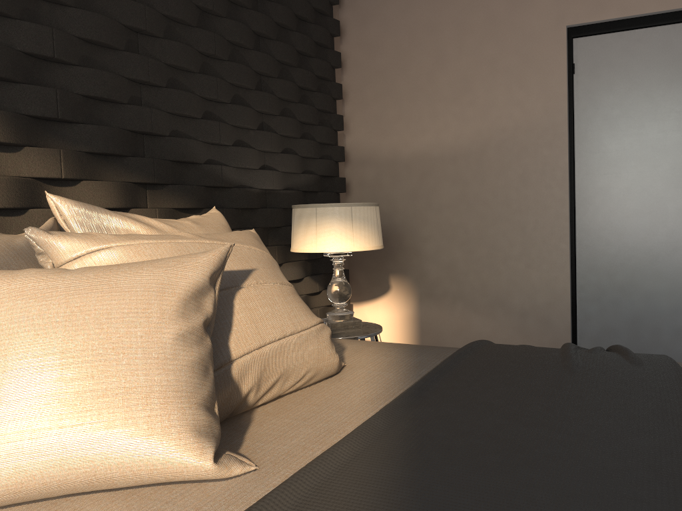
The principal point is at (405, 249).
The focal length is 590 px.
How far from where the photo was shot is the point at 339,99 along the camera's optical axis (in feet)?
12.4

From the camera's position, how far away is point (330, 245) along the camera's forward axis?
271 cm

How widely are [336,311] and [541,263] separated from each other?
4.29ft

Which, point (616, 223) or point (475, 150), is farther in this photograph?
point (475, 150)

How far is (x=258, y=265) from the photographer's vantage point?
4.70 ft

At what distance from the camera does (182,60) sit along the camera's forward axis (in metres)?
2.47

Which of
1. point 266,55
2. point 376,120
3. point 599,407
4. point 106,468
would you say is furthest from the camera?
point 376,120

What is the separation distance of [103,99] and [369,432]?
5.68 ft

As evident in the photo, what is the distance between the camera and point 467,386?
4.47 feet

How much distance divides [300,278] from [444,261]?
956 mm

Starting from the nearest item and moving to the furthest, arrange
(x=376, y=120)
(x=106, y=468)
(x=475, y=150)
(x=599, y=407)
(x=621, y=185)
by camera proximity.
(x=106, y=468) < (x=599, y=407) < (x=621, y=185) < (x=475, y=150) < (x=376, y=120)

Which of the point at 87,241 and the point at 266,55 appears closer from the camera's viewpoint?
the point at 87,241

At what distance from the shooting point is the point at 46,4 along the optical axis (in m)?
1.96

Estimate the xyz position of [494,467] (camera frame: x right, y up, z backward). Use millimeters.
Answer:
(142, -348, -935)

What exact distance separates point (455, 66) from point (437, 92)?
19 cm

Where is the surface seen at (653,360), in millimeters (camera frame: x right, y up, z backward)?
(700, -313, -1658)

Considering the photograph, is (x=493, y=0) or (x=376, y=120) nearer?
(x=493, y=0)

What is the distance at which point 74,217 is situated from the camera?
1511 mm

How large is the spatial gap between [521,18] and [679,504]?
3148mm

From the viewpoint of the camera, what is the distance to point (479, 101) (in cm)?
358

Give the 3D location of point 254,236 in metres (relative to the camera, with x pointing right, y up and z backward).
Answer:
(-0.42, 0.04, -1.65)

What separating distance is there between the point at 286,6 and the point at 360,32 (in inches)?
30.4

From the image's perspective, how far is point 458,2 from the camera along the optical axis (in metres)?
3.59
